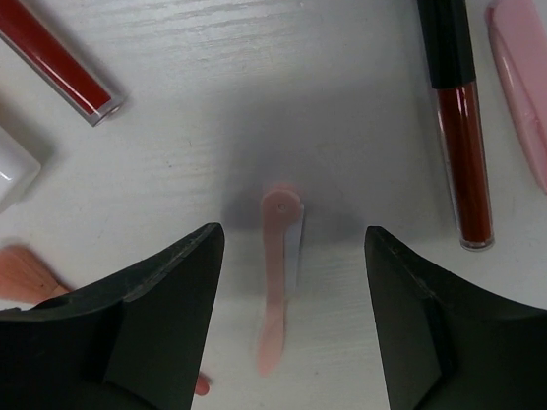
(1) Check the distance from my fingertips to the white cap. I need it in meters.
Solution: 0.098
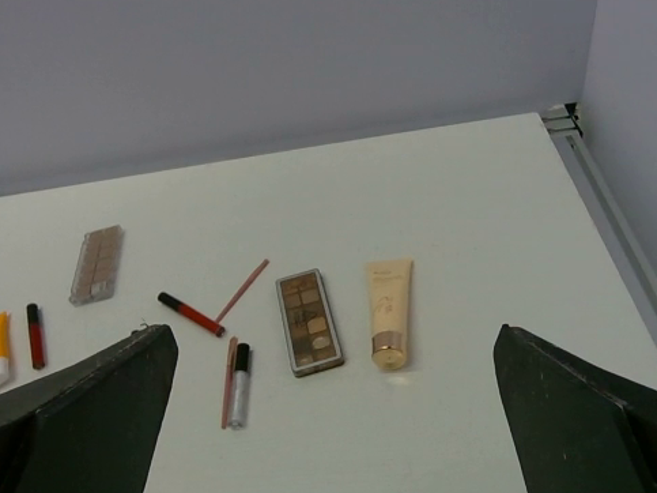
(2) Check the distance from my fingertips to the palette @ (306, 317). I need it in meters.
Solution: 0.420
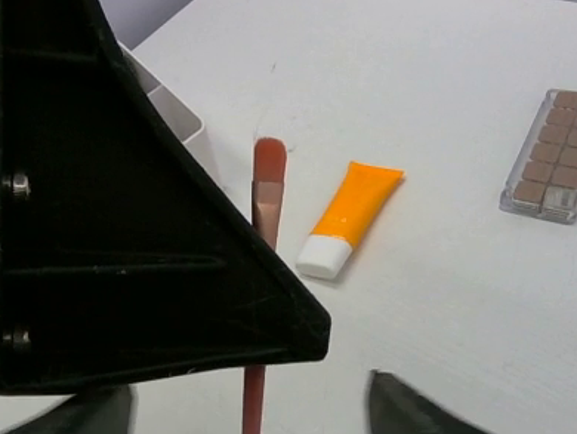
(3) Check the distance from my fingertips to the brown palette. I need it in meters.
Solution: 0.351
